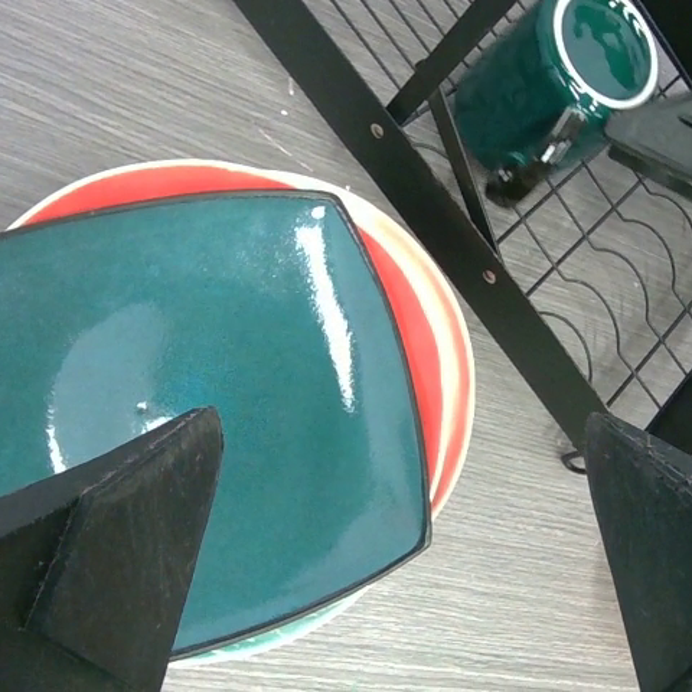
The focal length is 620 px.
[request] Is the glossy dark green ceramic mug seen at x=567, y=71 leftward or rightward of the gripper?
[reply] right
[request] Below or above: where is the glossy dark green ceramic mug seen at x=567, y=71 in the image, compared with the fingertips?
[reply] above
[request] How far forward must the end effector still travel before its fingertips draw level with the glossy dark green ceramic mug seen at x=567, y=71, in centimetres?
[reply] 21.9 cm
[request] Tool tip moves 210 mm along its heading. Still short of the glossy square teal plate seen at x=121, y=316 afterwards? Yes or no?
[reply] no
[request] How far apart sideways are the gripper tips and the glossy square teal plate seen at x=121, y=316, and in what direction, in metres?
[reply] 0.117 m to the left
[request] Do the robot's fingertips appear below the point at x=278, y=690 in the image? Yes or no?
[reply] no
